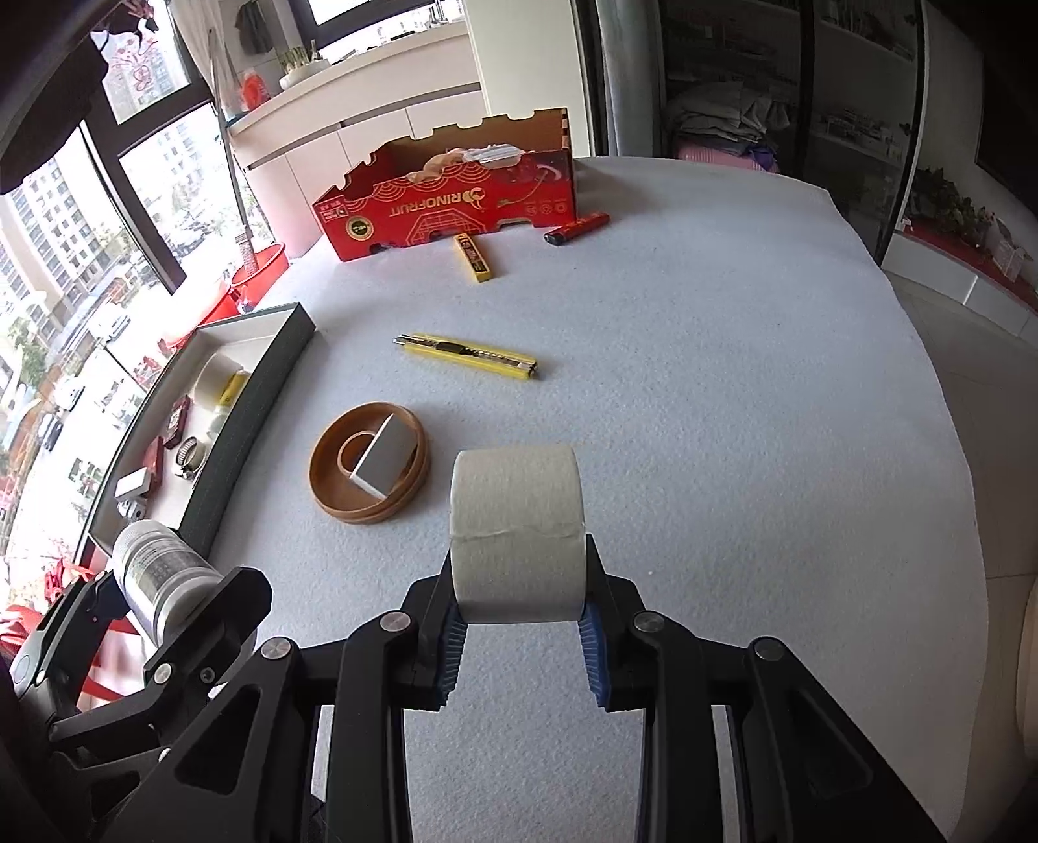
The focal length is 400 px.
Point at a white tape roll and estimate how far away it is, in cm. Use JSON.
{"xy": [517, 504], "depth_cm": 8.8}
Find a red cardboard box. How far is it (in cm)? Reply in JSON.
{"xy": [369, 214], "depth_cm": 36.6}
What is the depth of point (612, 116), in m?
0.66
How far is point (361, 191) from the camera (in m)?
0.43
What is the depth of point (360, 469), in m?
0.21
